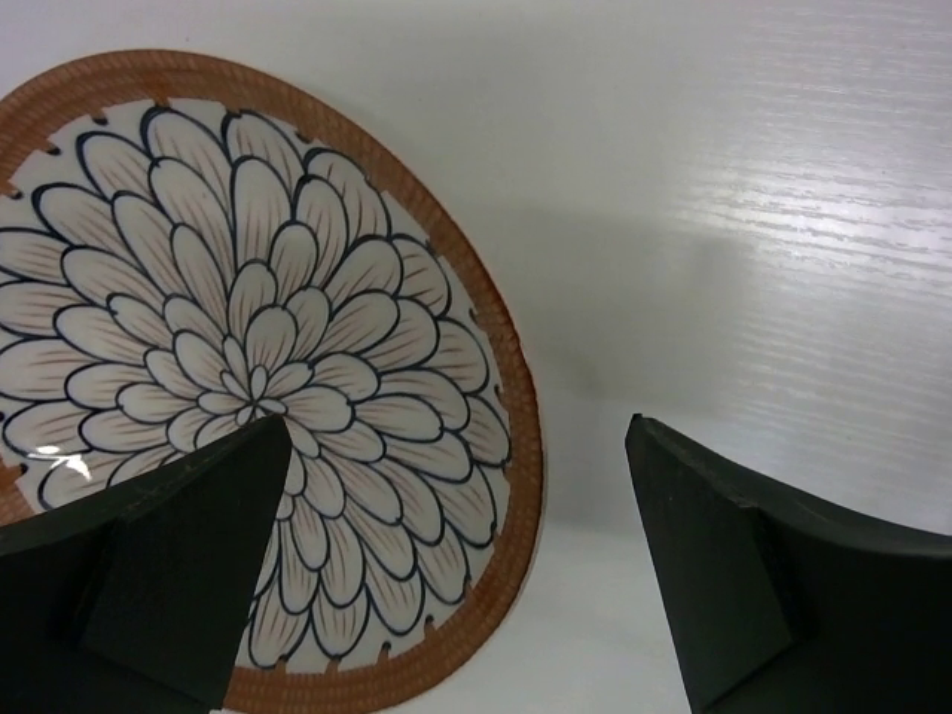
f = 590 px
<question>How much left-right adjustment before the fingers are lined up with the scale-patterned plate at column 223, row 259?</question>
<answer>7.3 centimeters to the left.</answer>
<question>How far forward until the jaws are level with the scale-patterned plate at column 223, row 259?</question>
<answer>5.8 centimeters.</answer>
